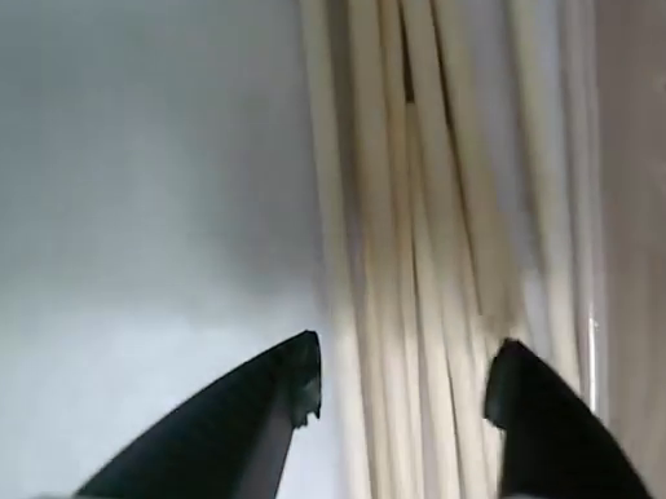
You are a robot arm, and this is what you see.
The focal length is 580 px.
the spot at pixel (444,213) to the spot at pixel (206,27) dist (cm)	6.9
sensor-to-spot at pixel (444,213) distance (cm)	13.3
measured depth of the spot at pixel (61,73) (cm)	13.2
the spot at pixel (429,297) distance from viewpoint (cm)	13.7
distance camera to the spot at pixel (226,287) (cm)	14.9
distance camera to the spot at pixel (259,96) (cm)	13.7
camera-to-spot at pixel (448,318) distance (cm)	13.8
estimated depth of the spot at pixel (206,27) (cm)	13.2
